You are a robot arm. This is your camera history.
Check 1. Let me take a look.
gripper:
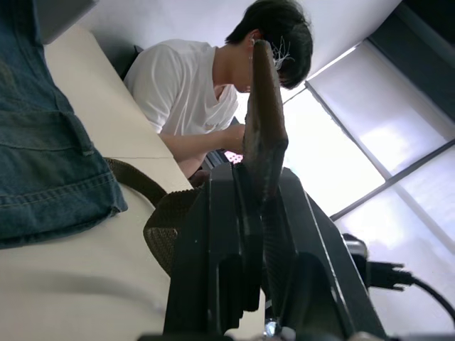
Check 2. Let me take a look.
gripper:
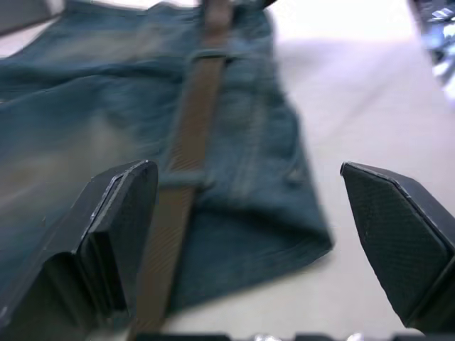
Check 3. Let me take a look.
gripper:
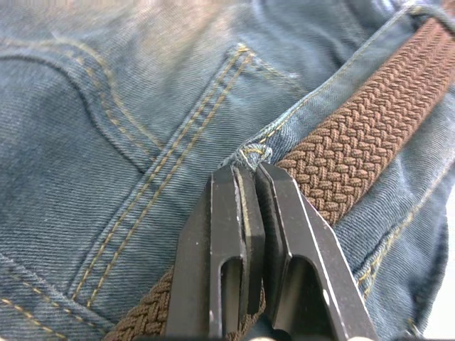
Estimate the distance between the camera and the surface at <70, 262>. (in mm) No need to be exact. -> 89
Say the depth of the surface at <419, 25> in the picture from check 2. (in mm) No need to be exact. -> 471
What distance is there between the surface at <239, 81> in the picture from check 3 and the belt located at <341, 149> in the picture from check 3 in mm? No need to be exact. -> 59
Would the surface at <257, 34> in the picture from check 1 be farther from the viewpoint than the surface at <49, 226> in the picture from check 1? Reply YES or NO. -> YES
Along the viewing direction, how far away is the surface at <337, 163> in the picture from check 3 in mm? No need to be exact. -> 98
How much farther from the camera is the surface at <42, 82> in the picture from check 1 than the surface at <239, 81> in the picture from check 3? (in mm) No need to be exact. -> 185
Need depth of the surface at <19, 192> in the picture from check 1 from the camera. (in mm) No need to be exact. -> 199
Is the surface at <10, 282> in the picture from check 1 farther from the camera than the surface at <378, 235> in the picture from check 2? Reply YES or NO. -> YES
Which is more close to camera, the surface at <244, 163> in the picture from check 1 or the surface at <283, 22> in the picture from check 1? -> surface at <244, 163> in the picture from check 1
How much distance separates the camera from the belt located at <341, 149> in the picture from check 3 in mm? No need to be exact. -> 101
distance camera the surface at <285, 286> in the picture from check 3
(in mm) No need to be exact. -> 62
